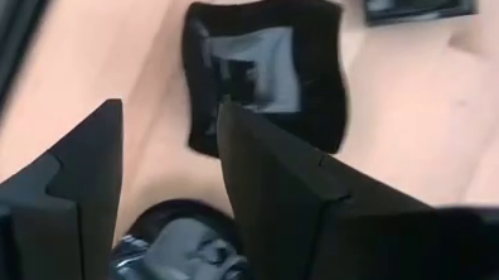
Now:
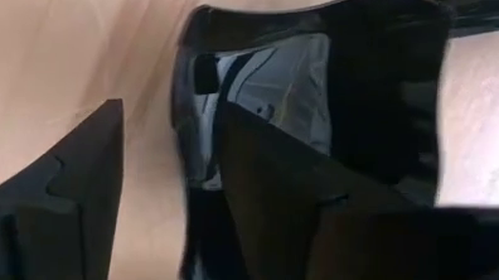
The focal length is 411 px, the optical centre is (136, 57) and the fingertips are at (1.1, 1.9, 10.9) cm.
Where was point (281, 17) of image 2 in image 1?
[239, 7]
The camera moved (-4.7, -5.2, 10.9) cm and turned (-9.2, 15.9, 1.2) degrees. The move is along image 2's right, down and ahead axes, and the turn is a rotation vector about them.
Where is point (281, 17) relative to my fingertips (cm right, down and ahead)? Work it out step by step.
In image 1: (239, 7)
Lens distortion: small
Without the rotation = (239, 7) rotated by (9.2, -15.9, -1.2) degrees = (122, -61)
Shift in x = 122 - 281 = -159 px
Pixels from centre = 122 - 136 = -14 px
Depth = (focal length · move right - pixels from centre · move ahead) / shift = (411 · (-4.7) - (-14) · 10.9) / (-159) = (-1931.7 - (-152.6)) / (-159) = -1779.1 / (-159) = 11.2 cm
Right of the camera = (x - centre x) · depth / focal length = (281 - 136) · 11.2 / 411 = 4.0 cm
Down from the camera = (y - centre y) · depth / focal length = (17 - 57) · 11.2 / 411 = -1.1 cm
Offset = (right, down, depth) - fingertips = (4.0, -1.1, 11.2) - (1.1, 1.9, 10.9) = (2.9, -3.0, 0.3) cm
Would closing now pinch that exact spot? no
